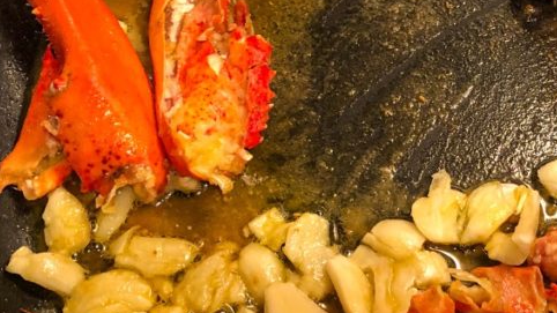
How far does the red lobster claw near <207, 58> lie from the point of view of this shot?
a: 609mm
b: 332mm
c: 1116mm
d: 2045mm
b
What's the distance from my viewpoint to the peeled garlic clove near <110, 299>?
a: 151mm
b: 308mm
c: 630mm
d: 74mm
b
I'd like the distance from the camera to the spot at <381, 168>.
a: 517mm
b: 339mm
b
Guess how far the spot at <552, 268> is from the lens.
a: 676mm
b: 319mm
b
How far from the camera would you say the spot at <469, 57> is?
a: 806mm
b: 236mm
c: 535mm
d: 355mm
d
How far is the spot at <2, 218> from me, looking through this camera?
a: 651mm
b: 325mm
c: 163mm
b
